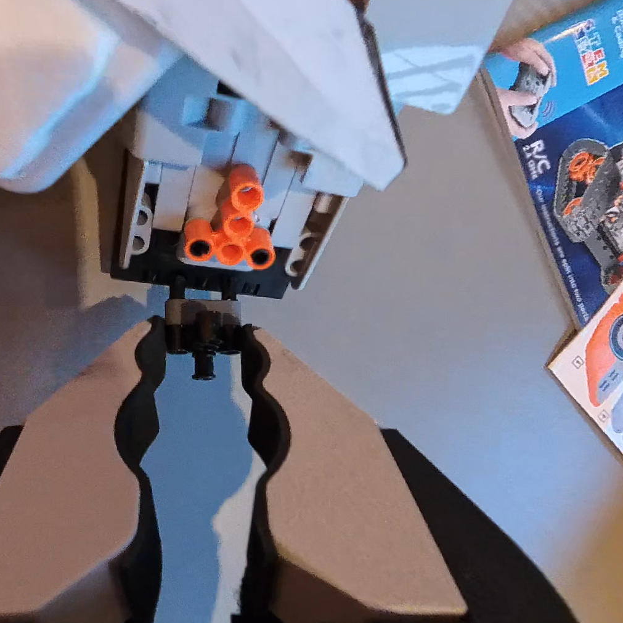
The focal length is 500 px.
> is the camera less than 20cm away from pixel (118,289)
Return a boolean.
true
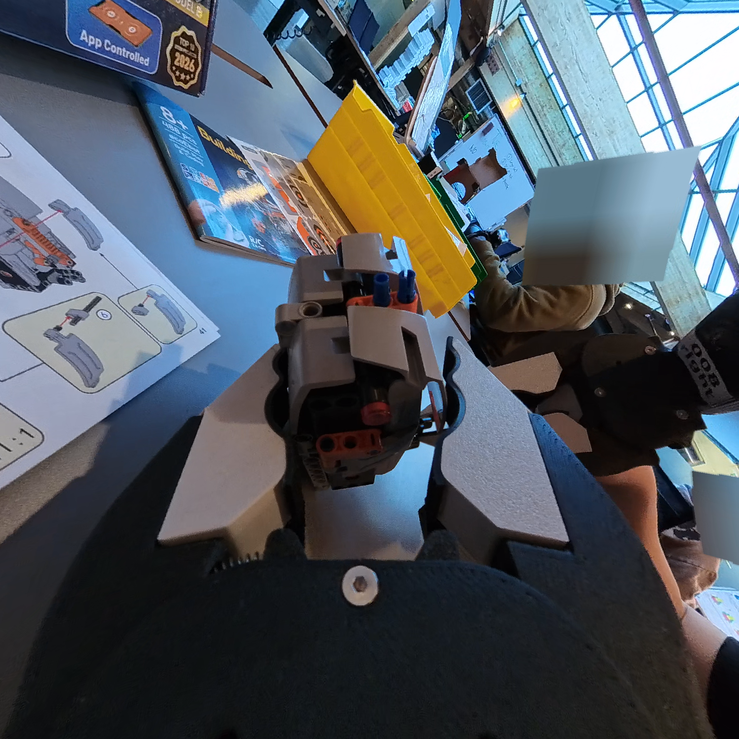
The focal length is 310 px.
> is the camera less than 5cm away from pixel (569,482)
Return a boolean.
false
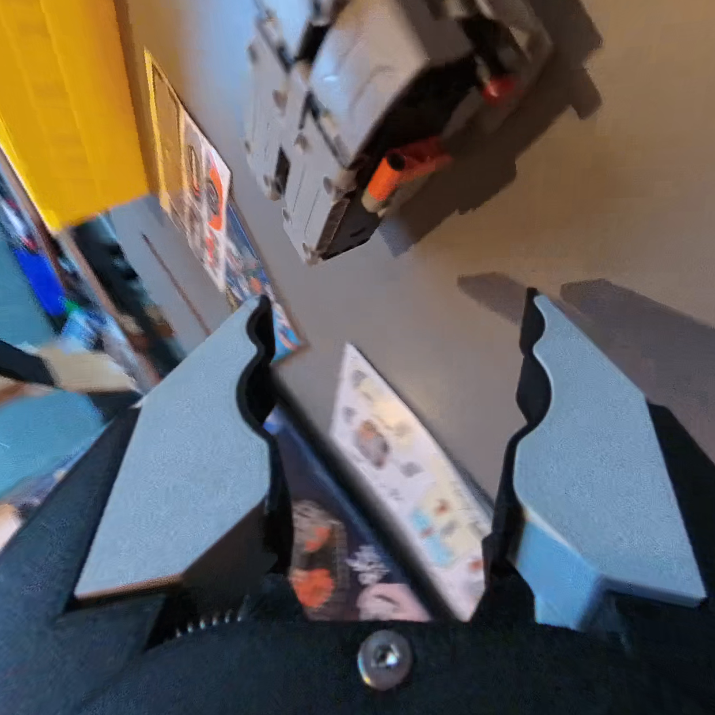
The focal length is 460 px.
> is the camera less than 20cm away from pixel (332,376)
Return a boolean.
false
